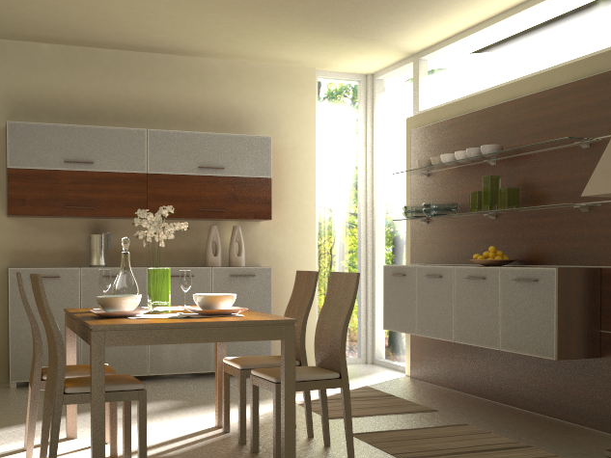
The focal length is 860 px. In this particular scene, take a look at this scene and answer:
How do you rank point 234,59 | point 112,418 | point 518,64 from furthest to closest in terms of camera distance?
point 234,59
point 518,64
point 112,418

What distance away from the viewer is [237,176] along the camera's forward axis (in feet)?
26.2

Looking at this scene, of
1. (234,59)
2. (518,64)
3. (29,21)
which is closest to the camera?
(518,64)

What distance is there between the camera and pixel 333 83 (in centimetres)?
884

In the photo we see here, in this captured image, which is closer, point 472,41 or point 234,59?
point 472,41

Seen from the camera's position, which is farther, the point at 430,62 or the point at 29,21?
the point at 430,62

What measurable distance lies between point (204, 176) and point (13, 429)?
10.2 feet

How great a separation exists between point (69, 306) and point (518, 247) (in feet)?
12.6

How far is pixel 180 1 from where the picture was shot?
21.3ft

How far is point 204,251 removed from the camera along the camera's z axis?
819 centimetres

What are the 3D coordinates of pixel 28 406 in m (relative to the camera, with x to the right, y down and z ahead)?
(-1.57, 1.01, 4.87)

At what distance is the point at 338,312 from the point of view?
4.74 m

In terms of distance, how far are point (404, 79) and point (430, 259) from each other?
1920 millimetres

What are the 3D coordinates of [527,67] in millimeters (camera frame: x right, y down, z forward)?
(1648, -1200, 6377)

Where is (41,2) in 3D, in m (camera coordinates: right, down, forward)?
(-1.96, -1.67, 6.55)

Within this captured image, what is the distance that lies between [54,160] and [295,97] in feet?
8.02

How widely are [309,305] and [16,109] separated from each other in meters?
3.86

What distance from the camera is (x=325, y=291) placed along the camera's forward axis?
28.6 feet

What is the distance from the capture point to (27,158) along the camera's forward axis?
7.35 m

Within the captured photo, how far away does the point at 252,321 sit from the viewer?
165 inches

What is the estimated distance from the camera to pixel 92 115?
7.89m

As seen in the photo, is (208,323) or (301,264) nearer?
(208,323)

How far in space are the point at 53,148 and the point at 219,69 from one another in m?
1.80
